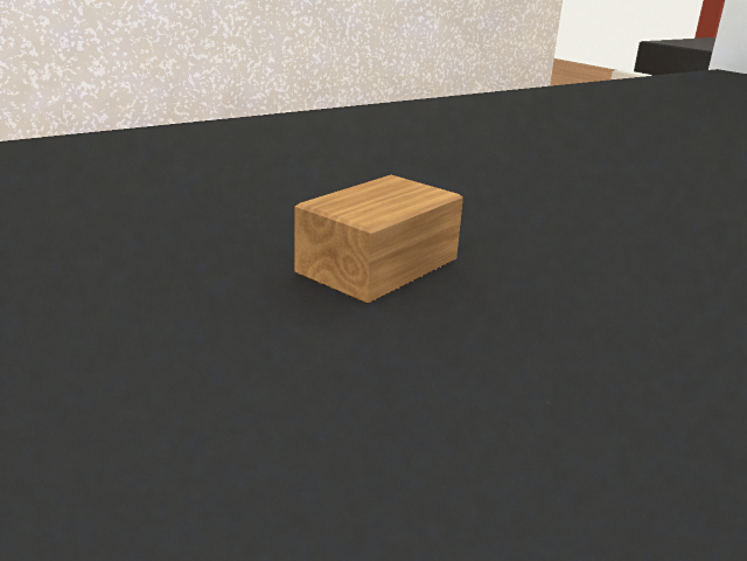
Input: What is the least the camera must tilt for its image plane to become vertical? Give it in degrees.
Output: About 25°
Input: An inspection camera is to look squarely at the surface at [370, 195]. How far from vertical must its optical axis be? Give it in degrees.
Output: About 0°
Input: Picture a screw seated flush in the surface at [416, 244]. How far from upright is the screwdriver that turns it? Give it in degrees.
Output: About 90°
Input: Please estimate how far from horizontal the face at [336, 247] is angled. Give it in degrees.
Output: About 90°
